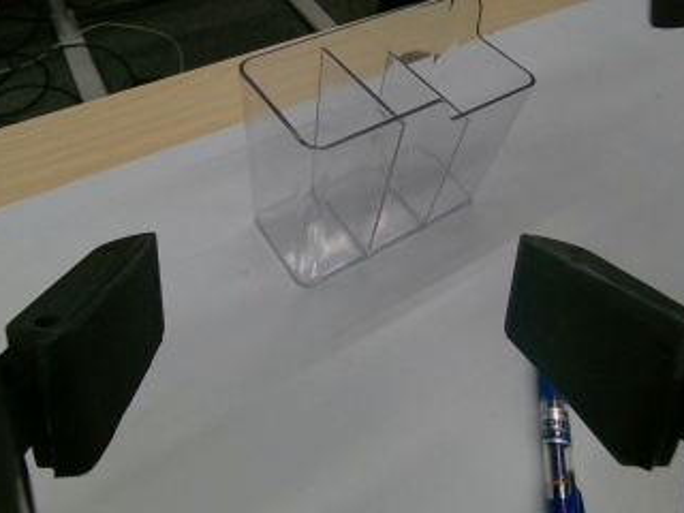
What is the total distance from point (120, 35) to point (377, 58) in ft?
4.802

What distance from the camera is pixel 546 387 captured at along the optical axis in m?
0.227

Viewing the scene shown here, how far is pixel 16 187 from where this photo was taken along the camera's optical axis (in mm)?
292

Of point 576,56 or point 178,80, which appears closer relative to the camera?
point 178,80

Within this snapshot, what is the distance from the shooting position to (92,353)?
72 millimetres

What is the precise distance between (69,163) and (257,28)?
1.332 metres

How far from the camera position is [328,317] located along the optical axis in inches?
9.54

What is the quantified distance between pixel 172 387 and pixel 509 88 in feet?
0.722

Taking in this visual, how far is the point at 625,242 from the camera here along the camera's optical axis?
29.1 centimetres

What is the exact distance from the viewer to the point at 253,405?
0.213 m

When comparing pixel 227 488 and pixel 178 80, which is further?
pixel 178 80

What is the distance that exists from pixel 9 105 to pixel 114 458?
1.337 meters

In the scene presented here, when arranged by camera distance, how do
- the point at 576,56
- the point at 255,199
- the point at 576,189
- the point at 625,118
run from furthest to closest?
the point at 576,56, the point at 625,118, the point at 576,189, the point at 255,199

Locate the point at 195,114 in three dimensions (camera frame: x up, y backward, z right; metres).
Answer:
(0.108, -0.344, -0.112)

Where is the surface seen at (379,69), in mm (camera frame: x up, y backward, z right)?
(96, -239, 19)

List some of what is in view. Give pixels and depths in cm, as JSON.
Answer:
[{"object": "organiser", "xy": [381, 150], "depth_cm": 18.8}]

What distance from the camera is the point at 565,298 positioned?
0.301 feet

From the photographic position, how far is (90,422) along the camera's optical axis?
0.072 m
